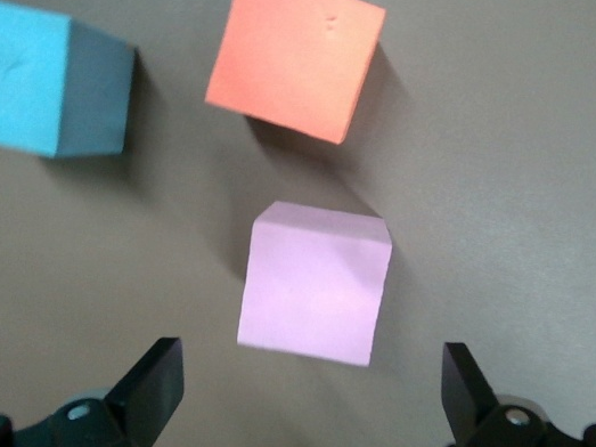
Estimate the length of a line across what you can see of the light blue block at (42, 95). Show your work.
Real size ≈ 6.3 cm
Opposite edges: (30, 152), (60, 13)
Apparent size = sqrt((60 - 30)^2 + (152 - 13)^2) = 142 px
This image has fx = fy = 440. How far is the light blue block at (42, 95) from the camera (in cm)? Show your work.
Depth = focal length * real size / apparent size = 440 * 6.3 / 142 = 19.5 cm
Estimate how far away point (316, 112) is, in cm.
18.9
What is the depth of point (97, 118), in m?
0.224
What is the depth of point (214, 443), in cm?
27.8
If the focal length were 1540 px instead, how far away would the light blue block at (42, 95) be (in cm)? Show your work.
Depth = focal length * real size / apparent size = 1540 * 6.3 / 142 = 68.3 cm
